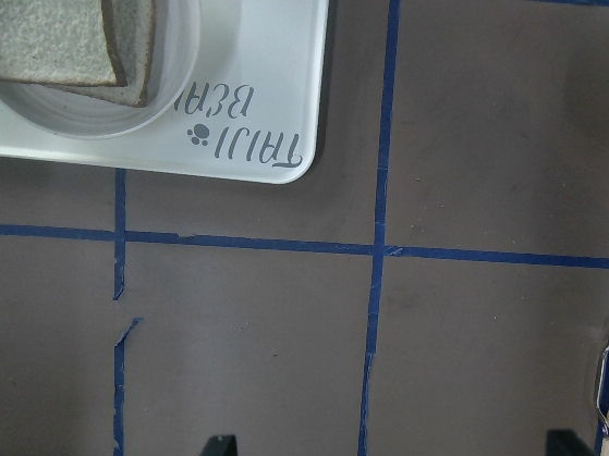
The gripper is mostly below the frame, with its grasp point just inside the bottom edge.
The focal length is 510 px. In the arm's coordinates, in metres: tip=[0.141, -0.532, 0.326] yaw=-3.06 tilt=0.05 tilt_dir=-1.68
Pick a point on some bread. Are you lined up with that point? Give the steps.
Bread: pixel (55, 40)
Spot straight below the gripper: (361, 298)
Error right in the image ≈ -0.245 m
Error up in the image ≈ 0.224 m
Image right, in the arm's axes = (cos(yaw), sin(yaw)) = (cos(-3.06), sin(-3.06)) = (-0.997, -0.082)
Image up, in the arm's axes = (-sin(yaw), cos(yaw)) = (0.082, -0.997)
Move = error right · image right + error up · image up = -0.245 · (-0.997, -0.082) + 0.224 · (0.082, -0.997) = (0.263, -0.203) m
Goal = tip + move = (0.141, -0.532) + (0.263, -0.203) = (0.404, -0.735) m
Length of the move = √(0.263² + (-0.203)²) = 0.332 m
Lined up (within 0.02 m)? 0.332 ≥ 0.02, so no
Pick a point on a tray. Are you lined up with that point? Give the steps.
Tray: pixel (243, 119)
Spot straight below the gripper: (361, 298)
Error right in the image ≈ -0.105 m
Error up in the image ≈ 0.170 m
Image right, in the arm's axes = (cos(yaw), sin(yaw)) = (cos(-3.06), sin(-3.06)) = (-0.997, -0.082)
Image up, in the arm's axes = (-sin(yaw), cos(yaw)) = (0.082, -0.997)
Move = error right · image right + error up · image up = -0.105 · (-0.997, -0.082) + 0.170 · (0.082, -0.997) = (0.119, -0.161) m
Goal = tip + move = (0.141, -0.532) + (0.119, -0.161) = (0.260, -0.693) m
Length of the move = √(0.119² + (-0.161)²) = 0.200 m
Lined up (within 0.02 m)? 0.200 ≥ 0.02, so no
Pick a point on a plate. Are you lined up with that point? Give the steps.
Plate: pixel (71, 114)
Spot straight below the gripper: (361, 298)
Error right in the image ≈ -0.263 m
Error up in the image ≈ 0.177 m
Image right, in the arm's axes = (cos(yaw), sin(yaw)) = (cos(-3.06), sin(-3.06)) = (-0.997, -0.082)
Image up, in the arm's axes = (-sin(yaw), cos(yaw)) = (0.082, -0.997)
Move = error right · image right + error up · image up = -0.263 · (-0.997, -0.082) + 0.177 · (0.082, -0.997) = (0.277, -0.155) m
Goal = tip + move = (0.141, -0.532) + (0.277, -0.155) = (0.418, -0.687) m
Length of the move = √(0.277² + (-0.155)²) = 0.317 m
Lined up (within 0.02 m)? 0.317 ≥ 0.02, so no
